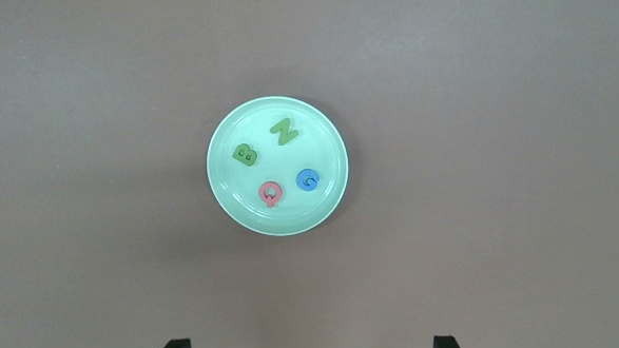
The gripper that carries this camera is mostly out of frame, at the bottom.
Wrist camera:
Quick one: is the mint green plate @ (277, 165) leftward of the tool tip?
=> yes
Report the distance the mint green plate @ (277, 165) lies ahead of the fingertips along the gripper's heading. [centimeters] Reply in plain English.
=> In the pointing direction, the distance still to close between the jaws and the mint green plate @ (277, 165) is 43.7 cm.
